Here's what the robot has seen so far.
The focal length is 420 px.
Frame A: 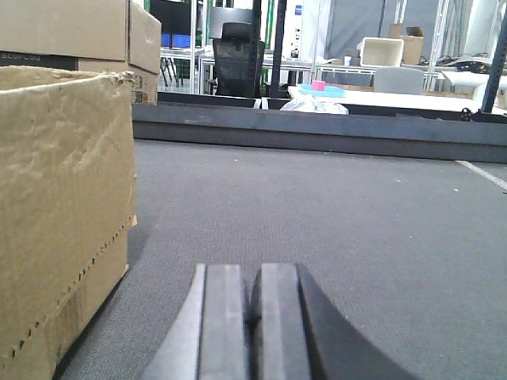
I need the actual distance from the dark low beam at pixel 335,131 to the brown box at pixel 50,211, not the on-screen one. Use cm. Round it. approx. 79 cm
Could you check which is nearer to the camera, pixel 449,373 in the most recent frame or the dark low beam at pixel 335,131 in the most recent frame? pixel 449,373 in the most recent frame
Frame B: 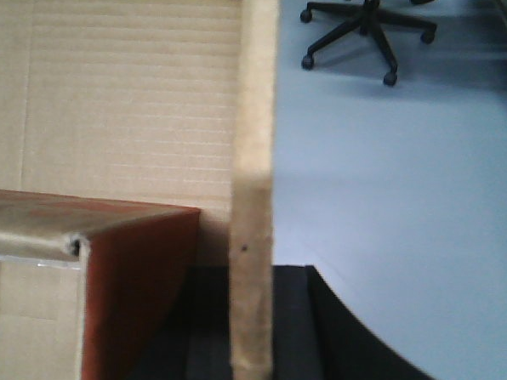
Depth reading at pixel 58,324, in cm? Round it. approx. 26 cm
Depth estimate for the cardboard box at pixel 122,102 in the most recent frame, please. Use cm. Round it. approx. 26 cm
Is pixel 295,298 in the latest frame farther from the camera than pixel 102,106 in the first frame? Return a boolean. false
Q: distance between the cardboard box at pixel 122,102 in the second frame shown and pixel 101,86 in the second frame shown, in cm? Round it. approx. 2 cm
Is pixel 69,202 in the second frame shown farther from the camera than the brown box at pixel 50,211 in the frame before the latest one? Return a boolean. false
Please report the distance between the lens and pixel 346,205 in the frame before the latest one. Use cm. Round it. approx. 65 cm
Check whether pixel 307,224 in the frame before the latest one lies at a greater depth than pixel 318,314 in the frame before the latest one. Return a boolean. true
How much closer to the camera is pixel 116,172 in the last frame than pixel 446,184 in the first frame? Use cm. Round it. 53 cm
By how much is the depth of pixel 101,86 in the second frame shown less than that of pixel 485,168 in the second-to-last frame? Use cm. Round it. 66 cm
